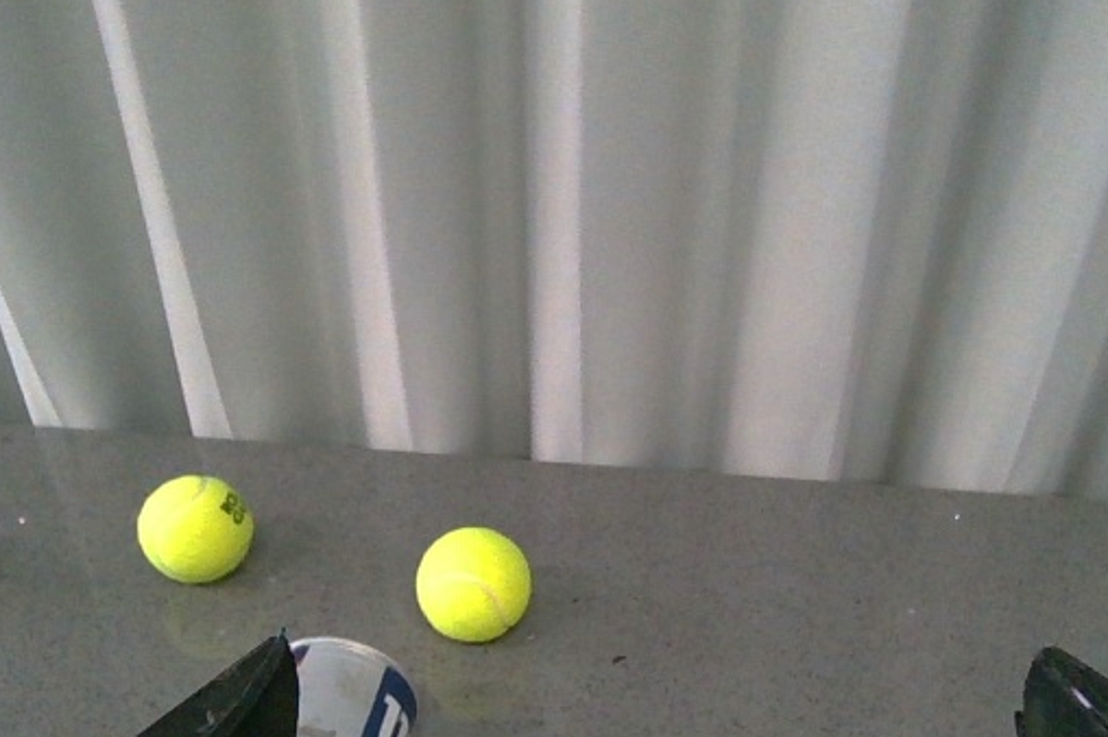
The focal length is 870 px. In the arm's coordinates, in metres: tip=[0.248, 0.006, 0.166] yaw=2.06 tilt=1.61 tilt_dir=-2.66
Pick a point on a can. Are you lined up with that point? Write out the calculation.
Can: pixel (358, 707)
Going straight down, the gripper lands: below the image
Error right in the image ≈ -0.110 m
Error up in the image ≈ 0.219 m
Image right, in the arm's axes = (cos(yaw), sin(yaw)) = (cos(2.06), sin(2.06)) = (-0.470, 0.883)
Image up, in the arm's axes = (-sin(yaw), cos(yaw)) = (-0.883, -0.470)
Move = error right * image right + error up * image up = -0.110 * (-0.470, 0.883) + 0.219 * (-0.883, -0.470) = (-0.142, -0.200) m
Goal = tip + move = (0.248, 0.006) + (-0.142, -0.200) = (0.106, -0.194) m
Length of the move = sqrt((-0.142)^2 + (-0.200)^2) = 0.245 m
Lined up (within 0.02 m)? 0.245 >= 0.02, so no
